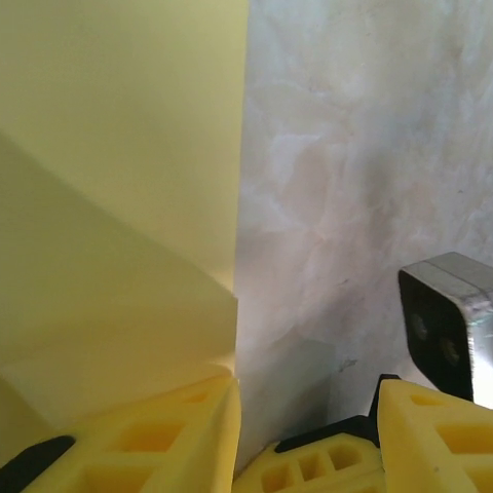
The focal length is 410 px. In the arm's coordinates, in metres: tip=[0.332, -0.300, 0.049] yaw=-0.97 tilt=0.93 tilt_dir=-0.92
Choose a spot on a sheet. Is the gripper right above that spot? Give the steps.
Sheet: pixel (107, 205)
Where the gripper would land: (212, 343)
Error right in the picture: about -0.021 m
Error up in the picture: about 0.045 m
Picture right, in the arm's axes = (cos(yaw), sin(yaw)) = (cos(-0.97), sin(-0.97)) = (0.565, -0.825)
Picture up, in the arm's axes = (-sin(yaw), cos(yaw)) = (0.825, 0.565)
Move = error right * picture right + error up * picture up = -0.021 * (0.565, -0.825) + 0.045 * (0.825, 0.565) = (0.025, 0.043) m
Goal = tip + move = (0.332, -0.300) + (0.025, 0.043) = (0.357, -0.257) m
Length of the move = sqrt(0.025^2 + 0.043^2) = 0.050 m
Lined up (within 0.02 m)? 0.050 >= 0.02, so no
